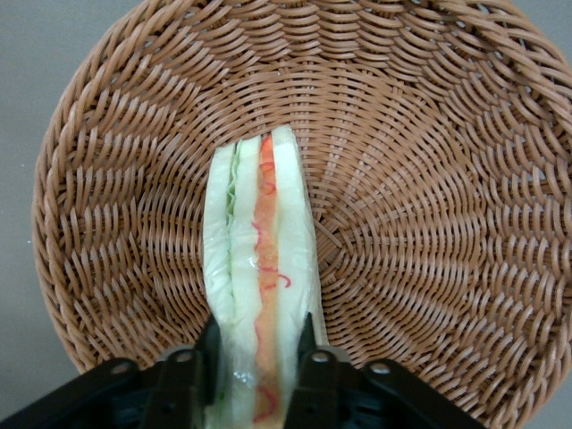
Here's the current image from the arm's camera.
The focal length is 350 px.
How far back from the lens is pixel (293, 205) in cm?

16.2

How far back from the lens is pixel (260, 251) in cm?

15.3

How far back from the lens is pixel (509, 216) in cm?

19.7

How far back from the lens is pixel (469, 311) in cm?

21.8

